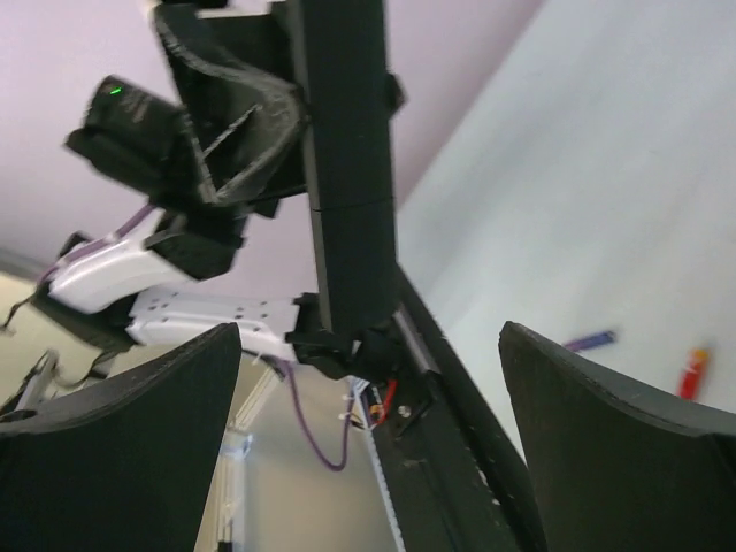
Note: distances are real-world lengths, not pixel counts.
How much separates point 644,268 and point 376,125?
0.955ft

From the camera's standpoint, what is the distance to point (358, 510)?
531mm

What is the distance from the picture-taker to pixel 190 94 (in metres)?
0.226

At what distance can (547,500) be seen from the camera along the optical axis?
0.109m

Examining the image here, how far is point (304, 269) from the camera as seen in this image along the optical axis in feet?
2.771

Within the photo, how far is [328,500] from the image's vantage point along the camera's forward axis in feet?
1.934

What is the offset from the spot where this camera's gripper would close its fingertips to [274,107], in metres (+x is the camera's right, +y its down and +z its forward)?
(-0.039, -0.087, 0.034)

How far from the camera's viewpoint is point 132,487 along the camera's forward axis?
8.3cm

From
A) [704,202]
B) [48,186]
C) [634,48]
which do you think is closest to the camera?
[704,202]

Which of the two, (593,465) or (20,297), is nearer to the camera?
(593,465)

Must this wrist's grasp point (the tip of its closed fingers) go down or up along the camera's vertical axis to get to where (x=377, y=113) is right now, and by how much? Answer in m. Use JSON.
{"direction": "up", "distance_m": 0.082}

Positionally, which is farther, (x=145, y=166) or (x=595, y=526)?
(x=145, y=166)

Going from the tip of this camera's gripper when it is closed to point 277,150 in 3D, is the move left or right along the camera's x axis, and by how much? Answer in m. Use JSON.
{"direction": "left", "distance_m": 0.039}

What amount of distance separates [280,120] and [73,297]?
1.251 feet

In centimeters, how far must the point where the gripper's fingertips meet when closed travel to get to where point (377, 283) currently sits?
4.9

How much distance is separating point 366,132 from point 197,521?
5.54 inches

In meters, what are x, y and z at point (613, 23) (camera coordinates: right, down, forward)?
(0.279, -0.296, 0.516)

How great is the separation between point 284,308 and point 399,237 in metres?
0.275

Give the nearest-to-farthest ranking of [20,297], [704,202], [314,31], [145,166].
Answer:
[314,31], [145,166], [704,202], [20,297]

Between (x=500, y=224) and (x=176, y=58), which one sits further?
(x=500, y=224)

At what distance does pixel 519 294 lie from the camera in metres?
0.464

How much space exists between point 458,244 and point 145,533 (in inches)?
21.06

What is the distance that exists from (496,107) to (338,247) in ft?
1.836

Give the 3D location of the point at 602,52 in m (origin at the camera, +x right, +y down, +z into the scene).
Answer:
(0.263, -0.261, 0.512)

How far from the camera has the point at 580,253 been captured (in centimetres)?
42.1

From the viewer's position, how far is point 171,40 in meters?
0.215

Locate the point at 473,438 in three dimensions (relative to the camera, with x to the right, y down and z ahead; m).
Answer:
(0.100, 0.159, 0.446)
